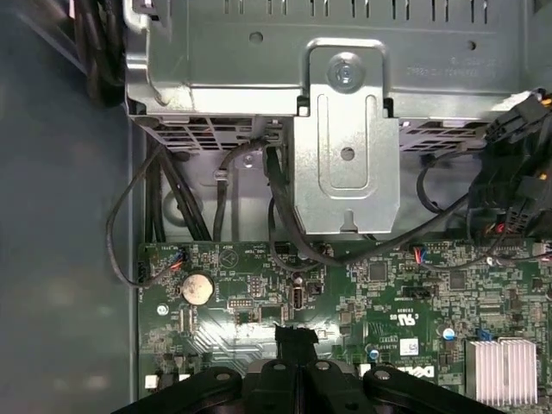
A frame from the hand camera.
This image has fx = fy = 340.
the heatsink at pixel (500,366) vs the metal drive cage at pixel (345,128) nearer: The metal drive cage.
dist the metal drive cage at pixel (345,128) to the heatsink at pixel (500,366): 0.208 m.
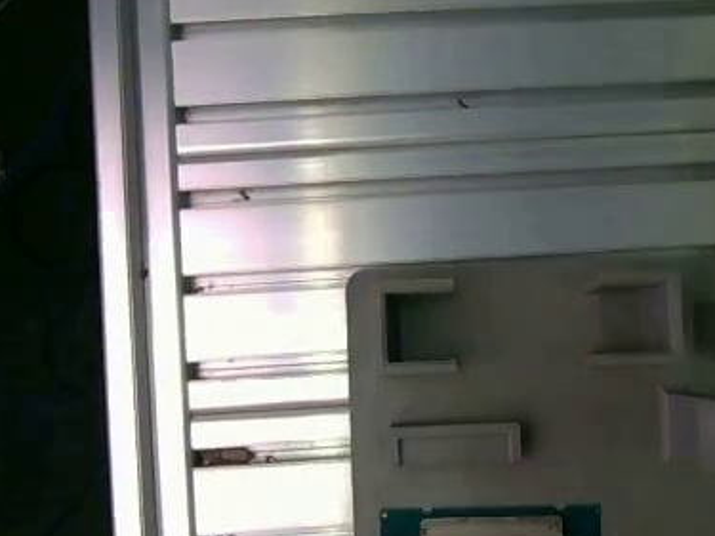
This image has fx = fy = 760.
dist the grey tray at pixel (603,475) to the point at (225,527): 0.174 m.
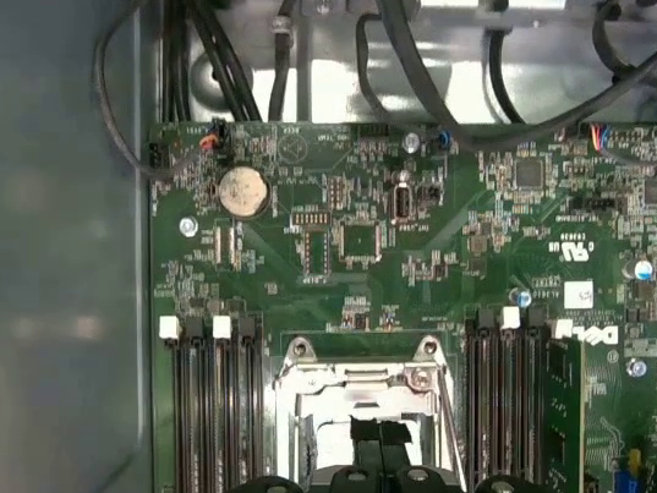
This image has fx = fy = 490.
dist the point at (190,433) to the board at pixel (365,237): 0.112 m.
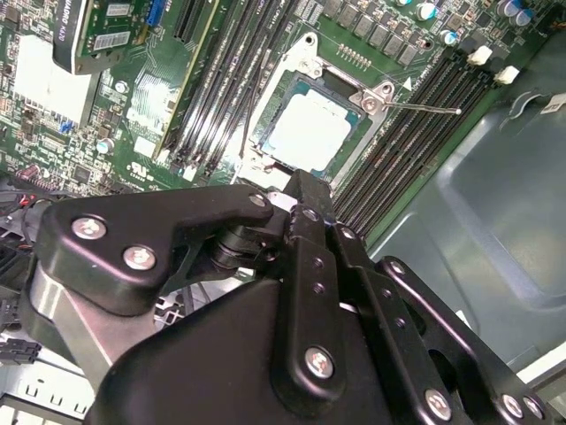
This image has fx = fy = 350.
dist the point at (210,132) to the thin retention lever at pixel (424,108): 0.141 m.
